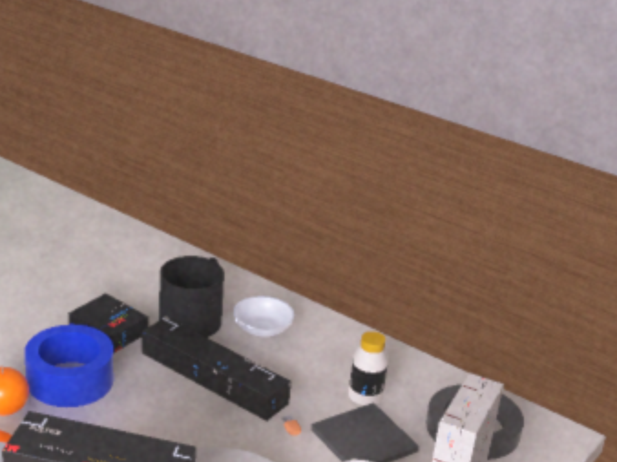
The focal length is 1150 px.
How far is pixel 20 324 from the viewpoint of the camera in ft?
5.00

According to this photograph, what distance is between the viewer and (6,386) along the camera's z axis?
1329 millimetres

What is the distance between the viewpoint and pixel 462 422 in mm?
1141

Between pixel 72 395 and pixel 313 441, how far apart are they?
298 mm

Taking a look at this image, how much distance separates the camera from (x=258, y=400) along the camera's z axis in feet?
4.55

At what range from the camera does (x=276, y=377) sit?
1411 mm

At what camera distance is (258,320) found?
157.5 cm

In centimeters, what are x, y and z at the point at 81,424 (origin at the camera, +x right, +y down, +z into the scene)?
(-21.3, 18.2, 105.8)

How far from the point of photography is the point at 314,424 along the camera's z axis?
1383 millimetres

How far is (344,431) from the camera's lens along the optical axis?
4.513 ft

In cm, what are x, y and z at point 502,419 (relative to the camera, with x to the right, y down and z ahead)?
(23.9, 23.3, 142.3)
